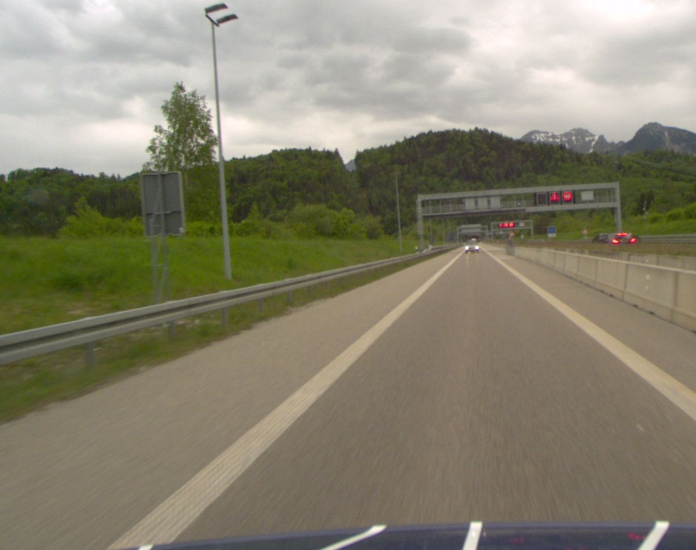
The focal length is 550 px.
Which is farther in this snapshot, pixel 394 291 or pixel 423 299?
pixel 394 291

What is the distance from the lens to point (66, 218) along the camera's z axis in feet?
94.6

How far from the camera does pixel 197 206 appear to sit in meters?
39.6

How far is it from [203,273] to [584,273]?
44.7 feet

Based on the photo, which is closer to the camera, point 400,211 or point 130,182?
point 130,182

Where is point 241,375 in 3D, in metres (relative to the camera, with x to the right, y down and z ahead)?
(-1.29, 1.32, 7.95)

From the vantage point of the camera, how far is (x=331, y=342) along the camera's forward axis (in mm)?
9891

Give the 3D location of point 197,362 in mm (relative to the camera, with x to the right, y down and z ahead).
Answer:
(-2131, 1306, 9297)

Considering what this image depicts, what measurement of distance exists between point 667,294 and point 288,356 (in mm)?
6560

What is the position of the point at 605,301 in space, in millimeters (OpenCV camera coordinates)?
(6588, 699, 12988)

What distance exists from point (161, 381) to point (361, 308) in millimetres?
7459

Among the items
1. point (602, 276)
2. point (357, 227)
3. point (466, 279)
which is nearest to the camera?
point (602, 276)

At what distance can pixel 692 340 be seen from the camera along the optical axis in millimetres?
7526

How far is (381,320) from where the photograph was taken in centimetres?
1216

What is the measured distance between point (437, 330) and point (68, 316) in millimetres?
8932

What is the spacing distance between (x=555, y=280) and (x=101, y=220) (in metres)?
20.3

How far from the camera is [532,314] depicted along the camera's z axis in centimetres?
1157

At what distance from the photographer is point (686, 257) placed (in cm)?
1553

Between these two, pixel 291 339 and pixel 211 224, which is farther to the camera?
pixel 211 224

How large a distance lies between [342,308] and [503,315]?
4770mm

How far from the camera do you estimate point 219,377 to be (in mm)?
7959

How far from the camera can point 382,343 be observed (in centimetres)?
943

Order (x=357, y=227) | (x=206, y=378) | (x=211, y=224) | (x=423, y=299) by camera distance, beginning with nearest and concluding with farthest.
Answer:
(x=206, y=378) → (x=423, y=299) → (x=211, y=224) → (x=357, y=227)
